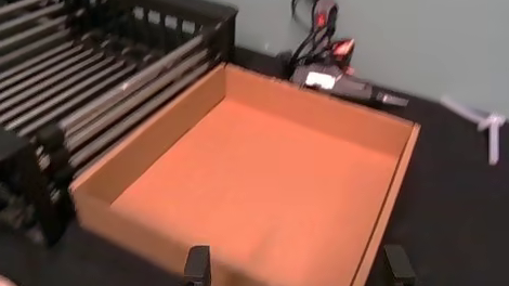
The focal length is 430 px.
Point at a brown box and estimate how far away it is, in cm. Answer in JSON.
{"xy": [263, 170], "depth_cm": 36.7}
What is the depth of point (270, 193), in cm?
34.6
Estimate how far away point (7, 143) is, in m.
0.244
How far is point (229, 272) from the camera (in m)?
0.252
